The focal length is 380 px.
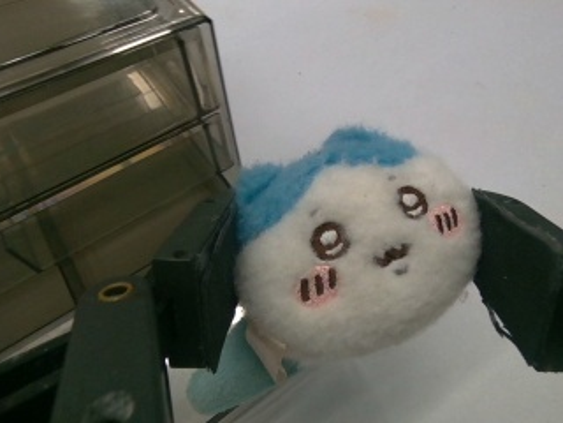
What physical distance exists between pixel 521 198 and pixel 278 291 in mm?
170

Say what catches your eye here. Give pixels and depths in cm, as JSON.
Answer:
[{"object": "small plush toy", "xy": [356, 265], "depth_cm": 7.8}, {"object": "smoked plastic drawer box", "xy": [76, 150], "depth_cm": 11.8}]

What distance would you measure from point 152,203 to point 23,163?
4.5 cm

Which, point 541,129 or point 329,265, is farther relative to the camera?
point 541,129

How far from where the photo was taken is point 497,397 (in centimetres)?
14.2

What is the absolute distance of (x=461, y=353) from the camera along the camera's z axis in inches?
5.95

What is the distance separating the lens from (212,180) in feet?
0.518

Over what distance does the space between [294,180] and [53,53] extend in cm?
7.4

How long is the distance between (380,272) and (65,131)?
3.74 inches

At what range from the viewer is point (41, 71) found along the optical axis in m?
0.101

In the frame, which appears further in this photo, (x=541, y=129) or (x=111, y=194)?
(x=541, y=129)

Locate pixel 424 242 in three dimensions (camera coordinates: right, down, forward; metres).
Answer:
(0.031, 0.007, 0.079)

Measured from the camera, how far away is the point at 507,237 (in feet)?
0.249

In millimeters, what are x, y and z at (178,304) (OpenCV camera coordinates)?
(-18, 17, 71)

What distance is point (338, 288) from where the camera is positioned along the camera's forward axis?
0.078 meters

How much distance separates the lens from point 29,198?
0.119 metres

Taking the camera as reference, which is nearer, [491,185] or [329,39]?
[491,185]

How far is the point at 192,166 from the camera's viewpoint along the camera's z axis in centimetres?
14.7
